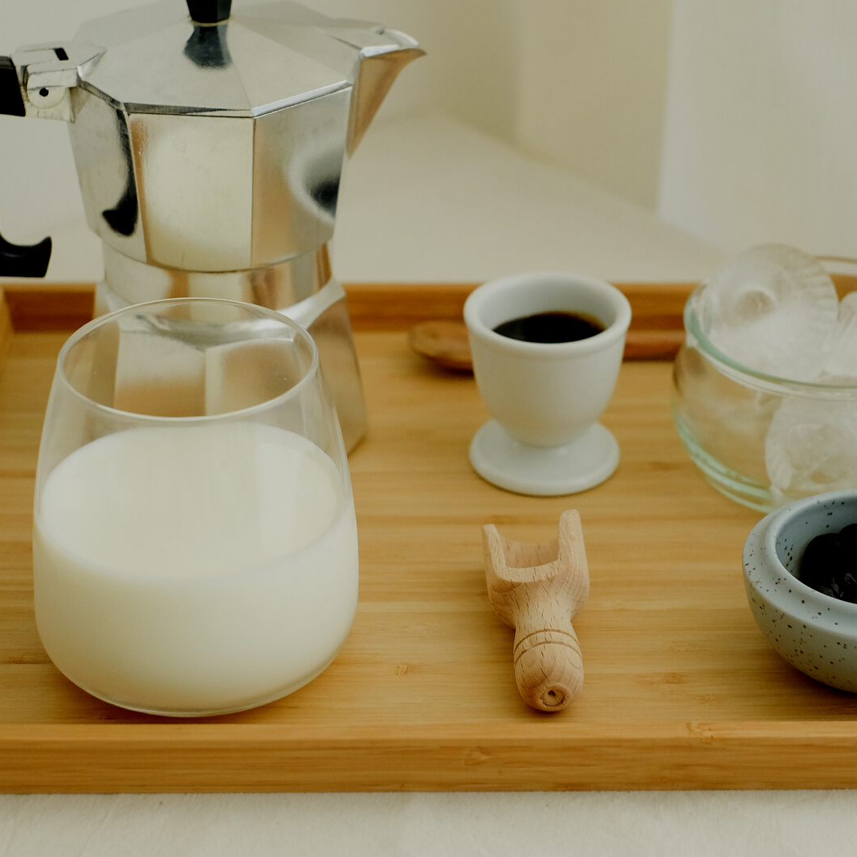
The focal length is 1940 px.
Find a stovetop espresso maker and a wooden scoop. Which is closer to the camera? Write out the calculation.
Stovetop espresso maker: at (191, 150), depth ≈ 57.6 cm
Wooden scoop: at (460, 354), depth ≈ 69.9 cm
Comparison: 57.6 < 69.9
Closer: stovetop espresso maker
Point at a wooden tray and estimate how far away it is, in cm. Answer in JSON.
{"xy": [442, 621], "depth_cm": 57.3}
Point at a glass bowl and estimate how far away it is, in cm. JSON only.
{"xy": [822, 418], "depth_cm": 60.2}
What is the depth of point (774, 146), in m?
0.81
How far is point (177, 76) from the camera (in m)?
0.57
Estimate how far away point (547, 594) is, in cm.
55.8
